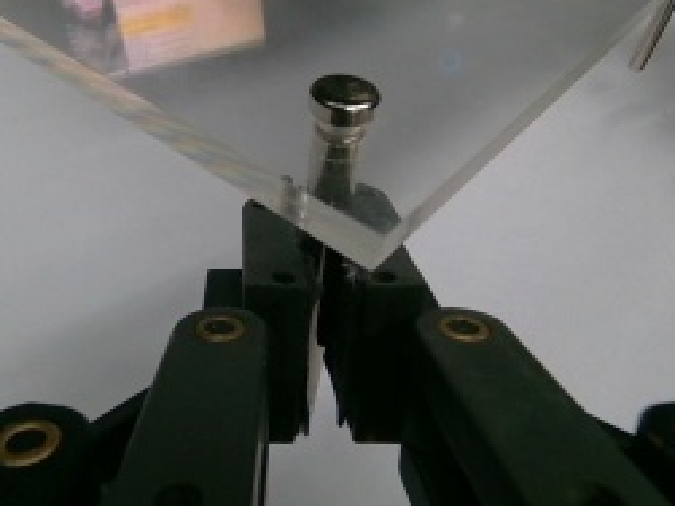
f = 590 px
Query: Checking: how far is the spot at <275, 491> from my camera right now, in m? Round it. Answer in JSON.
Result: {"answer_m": 0.12}
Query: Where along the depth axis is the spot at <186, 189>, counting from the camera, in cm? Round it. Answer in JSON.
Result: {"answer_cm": 16}
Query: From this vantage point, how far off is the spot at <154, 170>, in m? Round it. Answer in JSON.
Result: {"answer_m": 0.16}
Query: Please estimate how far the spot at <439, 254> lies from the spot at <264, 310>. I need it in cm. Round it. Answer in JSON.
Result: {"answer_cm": 11}
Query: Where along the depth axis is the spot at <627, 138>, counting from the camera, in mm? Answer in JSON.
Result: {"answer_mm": 251}
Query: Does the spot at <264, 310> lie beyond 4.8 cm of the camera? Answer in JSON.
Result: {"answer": true}
